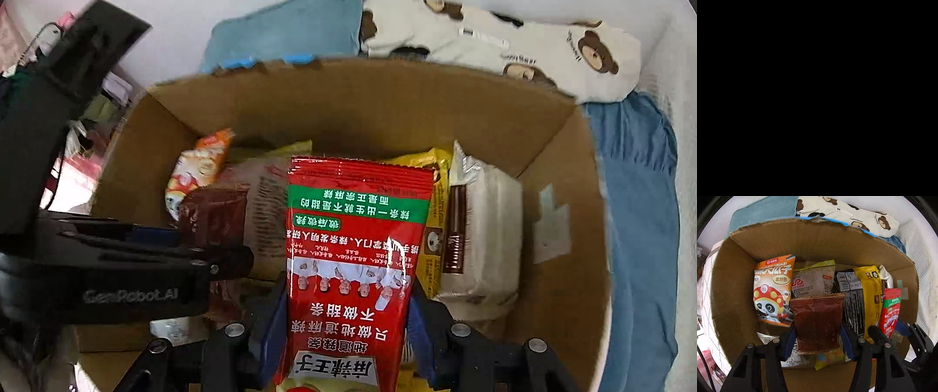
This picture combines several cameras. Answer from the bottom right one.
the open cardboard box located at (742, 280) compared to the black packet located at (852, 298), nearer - the open cardboard box
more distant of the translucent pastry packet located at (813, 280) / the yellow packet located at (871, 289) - the yellow packet
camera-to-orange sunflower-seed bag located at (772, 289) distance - 12.4 cm
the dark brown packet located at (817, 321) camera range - 10.3 cm
